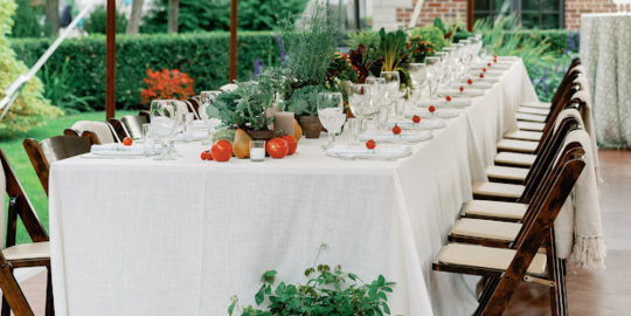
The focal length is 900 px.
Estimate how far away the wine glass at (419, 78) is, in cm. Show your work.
Endpoints: (416, 62), (418, 90)
Actual size ≈ 16.0 cm
Size in the image = √((418 − 416)² + (90 − 62)²) = 28 px
Distance = focal length × actual size ÷ size in the image = 900 × 16.0 ÷ 28 = 514.3 cm
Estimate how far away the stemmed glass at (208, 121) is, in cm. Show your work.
Endpoints: (209, 91), (207, 145)
Actual size ≈ 21.8 cm
Size in the image = √((209 − 207)² + (145 − 91)²) = 54 px
Distance = focal length × actual size ÷ size in the image = 900 × 21.8 ÷ 54 = 363.3 cm
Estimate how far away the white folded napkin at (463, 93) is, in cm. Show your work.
Endpoints: (437, 93), (484, 93)
Actual size ≈ 30.2 cm
Size in the image = 484 − 437 = 47 px
Distance = focal length × actual size ÷ size in the image = 900 × 30.2 ÷ 47 = 578.3 cm
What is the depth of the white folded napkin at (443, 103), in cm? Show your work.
Endpoints: (415, 103), (471, 102)
Actual size ≈ 31.1 cm
Size in the image = √((471 − 415)² + (103 − 102)²) = 56 px
Distance = focal length × actual size ÷ size in the image = 900 × 31.1 ÷ 56 = 499.8 cm
